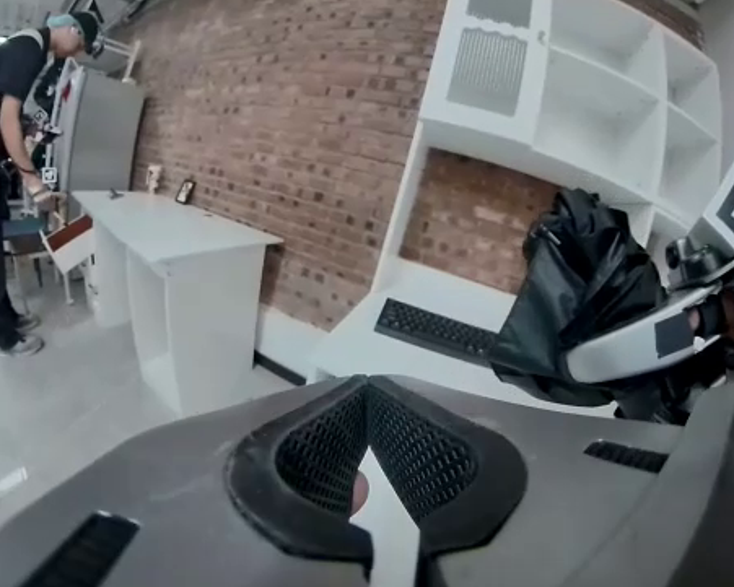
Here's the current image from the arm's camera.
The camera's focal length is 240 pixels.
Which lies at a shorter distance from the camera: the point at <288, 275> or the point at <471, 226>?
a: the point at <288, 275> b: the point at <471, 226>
b
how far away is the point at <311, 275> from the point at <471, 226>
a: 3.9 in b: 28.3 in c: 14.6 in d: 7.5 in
b
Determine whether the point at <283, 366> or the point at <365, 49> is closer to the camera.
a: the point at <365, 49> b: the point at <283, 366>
a
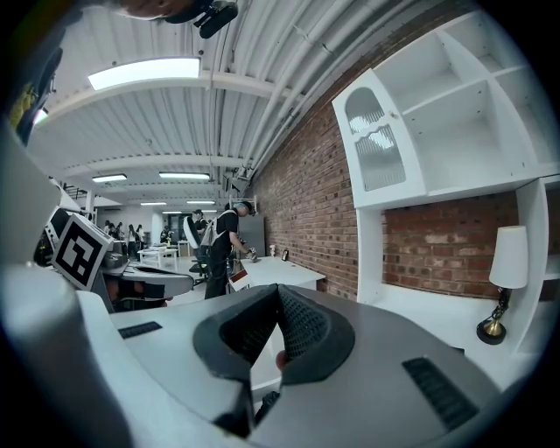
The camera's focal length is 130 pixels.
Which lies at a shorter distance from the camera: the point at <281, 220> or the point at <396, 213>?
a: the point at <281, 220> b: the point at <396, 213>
b
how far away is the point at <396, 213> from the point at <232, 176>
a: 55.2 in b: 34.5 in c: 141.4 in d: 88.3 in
c
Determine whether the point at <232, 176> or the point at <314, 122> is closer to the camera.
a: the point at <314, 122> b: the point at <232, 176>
a
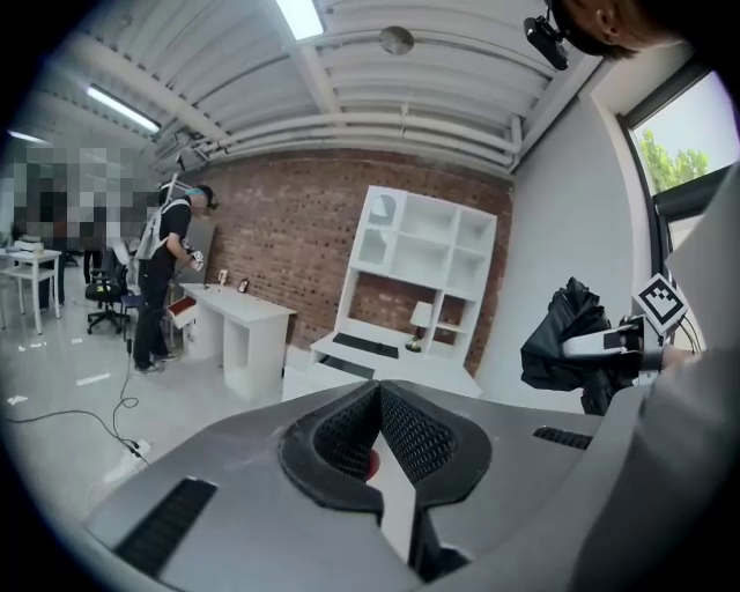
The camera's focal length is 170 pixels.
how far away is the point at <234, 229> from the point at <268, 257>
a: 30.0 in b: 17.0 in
a
